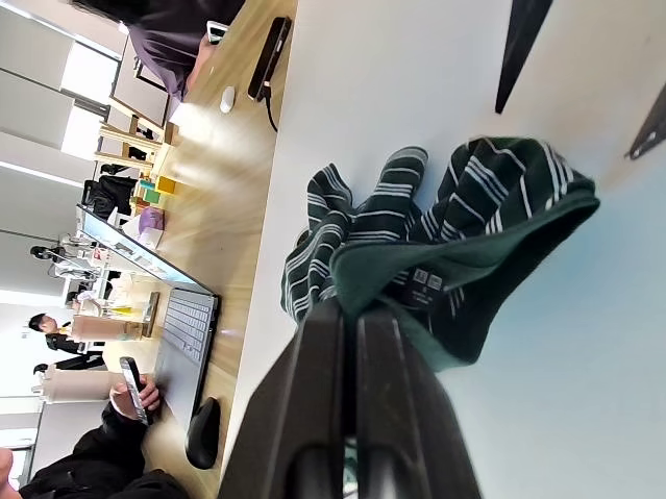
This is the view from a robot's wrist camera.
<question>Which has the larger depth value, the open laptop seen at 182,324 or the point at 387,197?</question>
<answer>The open laptop seen at 182,324.</answer>
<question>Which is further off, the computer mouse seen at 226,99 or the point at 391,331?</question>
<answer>The computer mouse seen at 226,99.</answer>
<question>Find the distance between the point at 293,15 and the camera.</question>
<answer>0.540 metres.</answer>
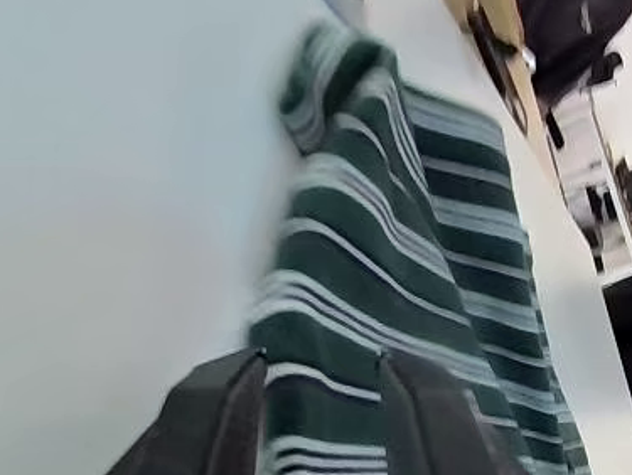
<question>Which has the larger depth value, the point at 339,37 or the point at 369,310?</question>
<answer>The point at 339,37.</answer>
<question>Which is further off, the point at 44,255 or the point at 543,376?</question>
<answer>The point at 543,376.</answer>
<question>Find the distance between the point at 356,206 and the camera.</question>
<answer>0.177 metres.</answer>
